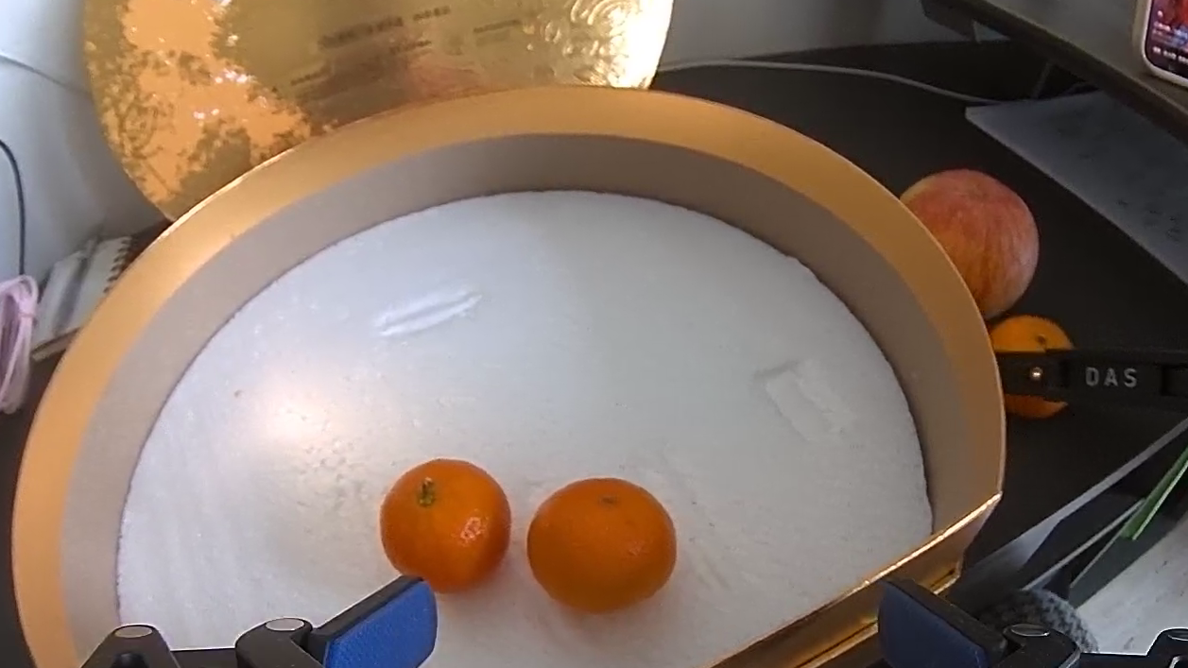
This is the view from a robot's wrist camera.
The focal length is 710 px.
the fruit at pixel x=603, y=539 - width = 46 mm
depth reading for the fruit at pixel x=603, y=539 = 206 mm
